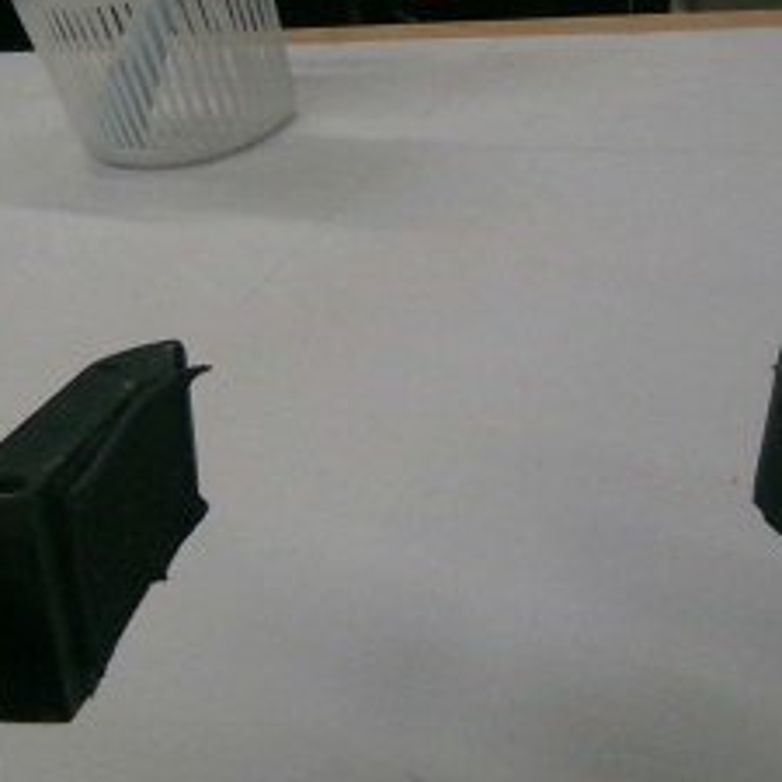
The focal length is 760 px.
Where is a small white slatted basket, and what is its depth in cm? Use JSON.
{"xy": [154, 26], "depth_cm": 33.7}
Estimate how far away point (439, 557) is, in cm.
17.7
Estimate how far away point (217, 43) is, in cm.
35.3
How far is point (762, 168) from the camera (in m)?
0.290
